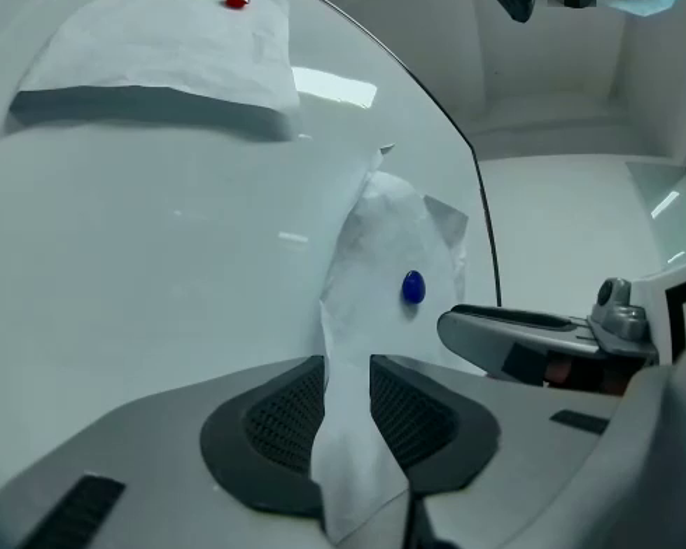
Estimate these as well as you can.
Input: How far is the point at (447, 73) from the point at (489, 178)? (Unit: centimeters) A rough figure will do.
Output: 109 cm.
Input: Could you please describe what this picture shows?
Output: A gripper with dark, textured finger pads faces a glossy white surface where two crumpled white sheets appear to be held by small red and blue magnets.
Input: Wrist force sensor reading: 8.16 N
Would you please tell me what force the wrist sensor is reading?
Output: The wrist force sensor is reading 8.16 N.
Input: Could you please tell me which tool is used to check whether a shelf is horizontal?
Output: A spirit level.
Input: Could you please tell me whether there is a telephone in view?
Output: No, there is no telephone in view.
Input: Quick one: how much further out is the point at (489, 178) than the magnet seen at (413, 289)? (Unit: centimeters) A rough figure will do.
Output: 115 cm.
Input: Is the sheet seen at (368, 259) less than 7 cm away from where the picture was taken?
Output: No.
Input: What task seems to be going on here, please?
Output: The gripper seems to be reaching for a thin white sheet, perhaps to take it off the glossy surface.
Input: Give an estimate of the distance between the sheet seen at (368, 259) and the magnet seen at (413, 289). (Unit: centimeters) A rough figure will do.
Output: 5 cm.
